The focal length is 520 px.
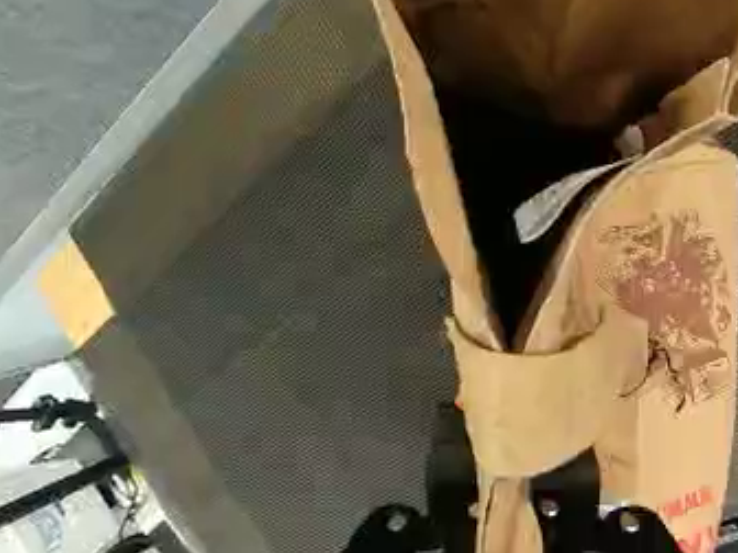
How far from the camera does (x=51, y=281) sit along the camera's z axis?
0.795m

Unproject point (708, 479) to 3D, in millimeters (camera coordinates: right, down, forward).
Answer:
(197, 121, 266)

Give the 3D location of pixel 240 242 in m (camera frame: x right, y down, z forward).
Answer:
(-0.131, -0.035, 0.623)

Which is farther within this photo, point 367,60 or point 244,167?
point 244,167

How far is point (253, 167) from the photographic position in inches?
23.61

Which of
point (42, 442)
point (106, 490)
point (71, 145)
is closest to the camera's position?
point (71, 145)

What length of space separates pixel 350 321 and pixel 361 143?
0.178 metres

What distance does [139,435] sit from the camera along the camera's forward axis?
0.752 m

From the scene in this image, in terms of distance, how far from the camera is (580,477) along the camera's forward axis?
0.130 m

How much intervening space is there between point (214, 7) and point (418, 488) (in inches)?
20.37

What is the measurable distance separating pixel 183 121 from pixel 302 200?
16.9 cm

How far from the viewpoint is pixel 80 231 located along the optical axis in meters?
0.750

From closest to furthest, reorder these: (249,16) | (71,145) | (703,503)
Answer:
(703,503) → (249,16) → (71,145)

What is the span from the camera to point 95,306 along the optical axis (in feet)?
2.478

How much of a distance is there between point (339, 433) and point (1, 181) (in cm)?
43.9

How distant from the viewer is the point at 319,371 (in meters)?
0.595

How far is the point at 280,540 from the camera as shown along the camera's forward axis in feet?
2.169

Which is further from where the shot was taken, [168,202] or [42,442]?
[42,442]

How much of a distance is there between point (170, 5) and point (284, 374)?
0.370 metres

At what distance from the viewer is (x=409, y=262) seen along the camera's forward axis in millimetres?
519

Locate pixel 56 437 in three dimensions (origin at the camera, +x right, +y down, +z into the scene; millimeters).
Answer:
(-595, 322, 1202)

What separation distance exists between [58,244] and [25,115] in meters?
0.253

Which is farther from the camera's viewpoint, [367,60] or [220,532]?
[220,532]
